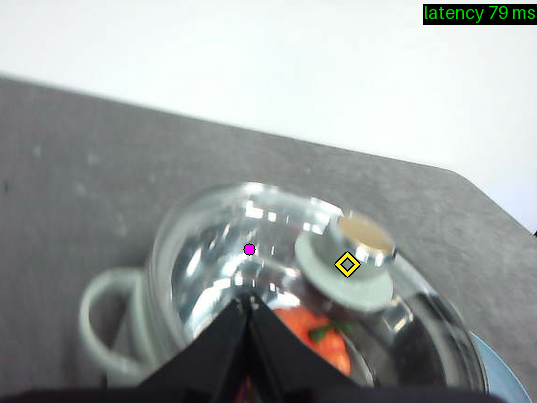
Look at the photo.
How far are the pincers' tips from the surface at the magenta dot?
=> Distance is 23.6cm.
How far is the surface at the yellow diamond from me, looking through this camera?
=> Looks like 25.4cm.
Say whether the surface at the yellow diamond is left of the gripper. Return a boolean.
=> false
